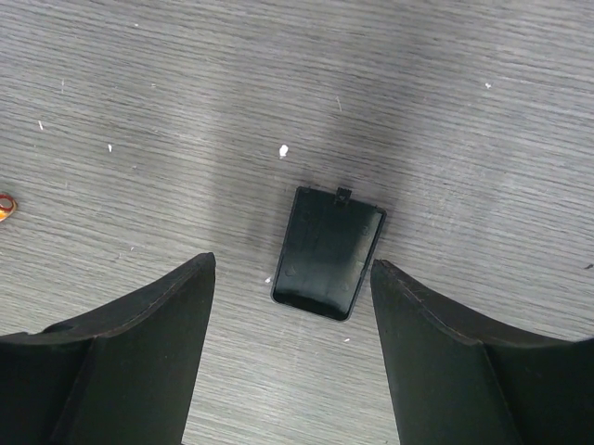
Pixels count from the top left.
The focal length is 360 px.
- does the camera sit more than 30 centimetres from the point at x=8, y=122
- no
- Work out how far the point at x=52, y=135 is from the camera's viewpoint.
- approx. 16.6 centimetres
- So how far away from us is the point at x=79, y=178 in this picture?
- approx. 17.1 centimetres
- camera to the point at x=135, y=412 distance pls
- approx. 7.9 centimetres
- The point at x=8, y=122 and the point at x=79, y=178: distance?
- approx. 4.0 centimetres
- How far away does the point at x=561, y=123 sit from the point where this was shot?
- approx. 13.4 centimetres
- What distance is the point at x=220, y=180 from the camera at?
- approx. 16.1 centimetres
